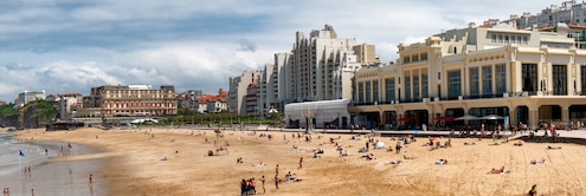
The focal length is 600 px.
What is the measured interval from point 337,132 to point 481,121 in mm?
16714

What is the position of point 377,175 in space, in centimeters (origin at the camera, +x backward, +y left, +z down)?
(-3224, -451, 416)

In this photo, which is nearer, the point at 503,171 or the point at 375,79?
the point at 503,171

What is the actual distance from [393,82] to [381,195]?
46153 millimetres

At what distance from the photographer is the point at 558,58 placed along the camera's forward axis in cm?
5725

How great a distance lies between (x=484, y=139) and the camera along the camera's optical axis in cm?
4584

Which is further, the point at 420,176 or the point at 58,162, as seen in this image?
the point at 58,162

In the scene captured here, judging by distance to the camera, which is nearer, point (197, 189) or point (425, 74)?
point (197, 189)

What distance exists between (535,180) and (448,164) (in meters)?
7.75

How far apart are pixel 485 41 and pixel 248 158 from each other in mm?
33863

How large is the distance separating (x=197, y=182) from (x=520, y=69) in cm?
3369

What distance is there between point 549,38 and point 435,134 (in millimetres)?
26450

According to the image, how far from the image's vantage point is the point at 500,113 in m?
56.4

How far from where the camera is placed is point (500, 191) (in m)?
24.5

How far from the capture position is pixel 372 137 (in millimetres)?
55219

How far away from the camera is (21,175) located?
4448cm

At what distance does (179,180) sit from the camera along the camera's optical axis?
120ft

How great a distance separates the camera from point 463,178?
1112 inches

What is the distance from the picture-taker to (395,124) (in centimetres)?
6997

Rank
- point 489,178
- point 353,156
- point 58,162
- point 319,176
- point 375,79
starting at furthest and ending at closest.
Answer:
point 375,79 → point 58,162 → point 353,156 → point 319,176 → point 489,178

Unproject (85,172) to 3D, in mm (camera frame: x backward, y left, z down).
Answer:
(-44781, 15527, 5635)

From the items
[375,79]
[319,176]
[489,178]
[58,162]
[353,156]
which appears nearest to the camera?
[489,178]

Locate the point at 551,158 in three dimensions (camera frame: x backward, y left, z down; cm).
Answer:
(-3232, -1384, 327)
